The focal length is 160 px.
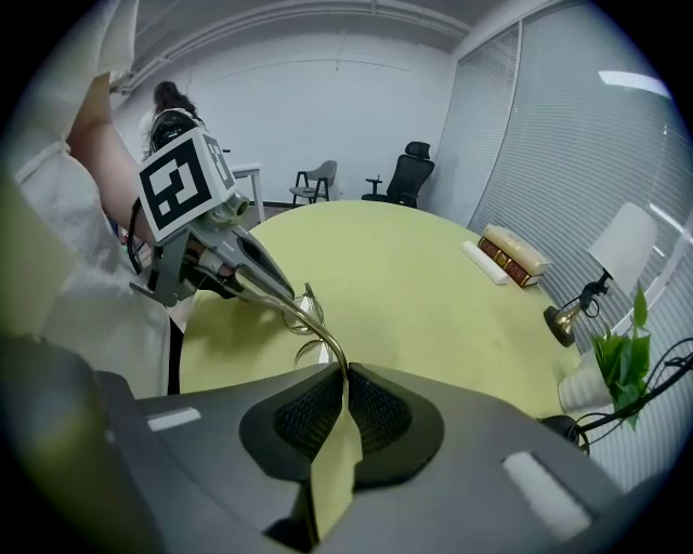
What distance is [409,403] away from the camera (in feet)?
0.176

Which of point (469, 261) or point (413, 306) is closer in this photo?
point (413, 306)

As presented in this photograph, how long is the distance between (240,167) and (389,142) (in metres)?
1.722

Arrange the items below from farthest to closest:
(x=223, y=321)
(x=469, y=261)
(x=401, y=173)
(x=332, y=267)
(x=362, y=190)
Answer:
(x=362, y=190), (x=401, y=173), (x=469, y=261), (x=332, y=267), (x=223, y=321)

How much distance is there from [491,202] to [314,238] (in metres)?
1.181

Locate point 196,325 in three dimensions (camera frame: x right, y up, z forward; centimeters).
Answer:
(-20.3, -6.2, 17.0)

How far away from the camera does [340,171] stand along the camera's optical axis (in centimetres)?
199.6

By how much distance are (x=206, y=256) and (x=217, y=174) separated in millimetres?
68

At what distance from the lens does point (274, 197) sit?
2.296 metres

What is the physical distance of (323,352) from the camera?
0.583 feet

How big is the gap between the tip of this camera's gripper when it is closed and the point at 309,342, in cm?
9.0

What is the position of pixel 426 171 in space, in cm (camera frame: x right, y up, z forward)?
(88.5, 120.1, 152.1)

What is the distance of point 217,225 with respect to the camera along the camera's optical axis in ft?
0.383

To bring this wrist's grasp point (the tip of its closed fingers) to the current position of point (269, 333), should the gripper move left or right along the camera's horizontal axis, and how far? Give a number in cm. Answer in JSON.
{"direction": "left", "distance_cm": 8.8}

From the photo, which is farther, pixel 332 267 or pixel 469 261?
pixel 469 261

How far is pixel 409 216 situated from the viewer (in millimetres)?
591

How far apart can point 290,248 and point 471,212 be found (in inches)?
52.40

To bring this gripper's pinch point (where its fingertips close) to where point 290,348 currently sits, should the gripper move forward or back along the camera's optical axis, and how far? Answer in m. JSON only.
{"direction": "forward", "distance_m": 0.070}

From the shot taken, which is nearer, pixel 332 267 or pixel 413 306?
pixel 413 306

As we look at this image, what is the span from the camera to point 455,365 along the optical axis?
0.179 m

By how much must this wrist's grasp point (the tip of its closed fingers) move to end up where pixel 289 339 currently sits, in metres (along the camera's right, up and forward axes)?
(-0.062, -0.020, 0.078)

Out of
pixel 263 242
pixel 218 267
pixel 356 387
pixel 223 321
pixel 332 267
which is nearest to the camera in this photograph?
pixel 356 387

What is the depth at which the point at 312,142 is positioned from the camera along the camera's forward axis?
5.813ft

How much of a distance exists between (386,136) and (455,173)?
1.028m

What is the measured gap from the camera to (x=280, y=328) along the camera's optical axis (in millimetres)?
193

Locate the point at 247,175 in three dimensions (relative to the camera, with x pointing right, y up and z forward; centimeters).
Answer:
(-88.9, 92.7, 118.8)

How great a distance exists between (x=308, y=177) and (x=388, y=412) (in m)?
2.270
